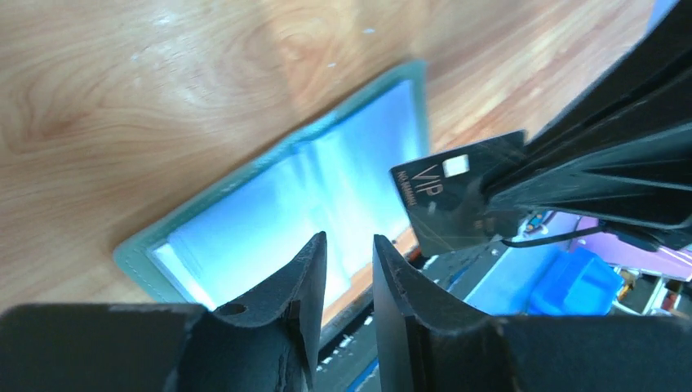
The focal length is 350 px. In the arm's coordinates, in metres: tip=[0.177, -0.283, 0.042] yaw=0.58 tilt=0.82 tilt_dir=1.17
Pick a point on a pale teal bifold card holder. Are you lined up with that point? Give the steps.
Pale teal bifold card holder: pixel (316, 187)
Going straight down, the gripper lands at: (309, 215)
Gap right in the picture ≈ 0.004 m
Gap up in the picture ≈ 0.014 m
Picture right, in the arm's axes = (cos(yaw), sin(yaw)) = (cos(0.58), sin(0.58)) = (0.836, 0.548)
Picture up, in the arm's axes = (-sin(yaw), cos(yaw)) = (-0.548, 0.836)
Move = gap right × picture right + gap up × picture up = 0.004 × (0.836, 0.548) + 0.014 × (-0.548, 0.836) = (-0.004, 0.014) m
New position = tip + move = (0.177, -0.283) + (-0.004, 0.014) = (0.173, -0.269) m
Distance to move = √((-0.004)² + 0.014²) = 0.015 m
Lined up (within 0.02 m)? 0.015 < 0.02, so yes
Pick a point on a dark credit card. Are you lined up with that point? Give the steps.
Dark credit card: pixel (441, 181)
Going straight down, the gripper lands at: (309, 215)
Gap right in the picture ≈ 0.036 m
Gap up in the picture ≈ 0.023 m
Picture right, in the arm's axes = (cos(yaw), sin(yaw)) = (cos(0.58), sin(0.58)) = (0.836, 0.548)
Picture up, in the arm's axes = (-sin(yaw), cos(yaw)) = (-0.548, 0.836)
Move = gap right × picture right + gap up × picture up = 0.036 × (0.836, 0.548) + 0.023 × (-0.548, 0.836) = (0.017, 0.039) m
New position = tip + move = (0.177, -0.283) + (0.017, 0.039) = (0.194, -0.244) m
Distance to move = √(0.017² + 0.039²) = 0.043 m
Lined up (within 0.02 m)? 0.043 ≥ 0.02, so no
